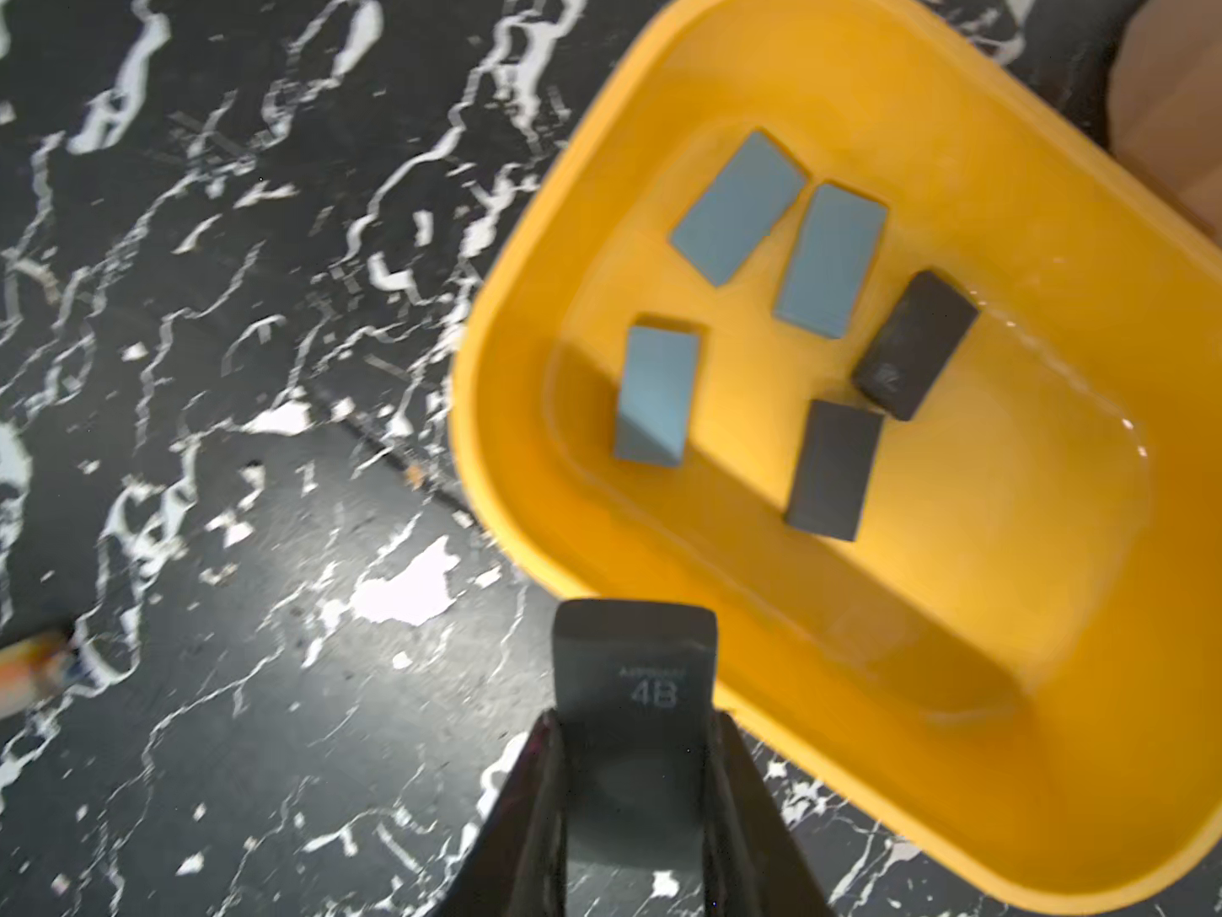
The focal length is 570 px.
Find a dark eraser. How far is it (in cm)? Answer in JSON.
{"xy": [635, 677], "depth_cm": 8.5}
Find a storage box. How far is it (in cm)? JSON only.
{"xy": [1210, 693], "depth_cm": 17.3}
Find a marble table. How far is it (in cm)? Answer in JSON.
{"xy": [115, 431], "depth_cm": 20.2}
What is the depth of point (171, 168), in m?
0.20
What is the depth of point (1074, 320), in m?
0.19
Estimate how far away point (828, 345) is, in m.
0.20
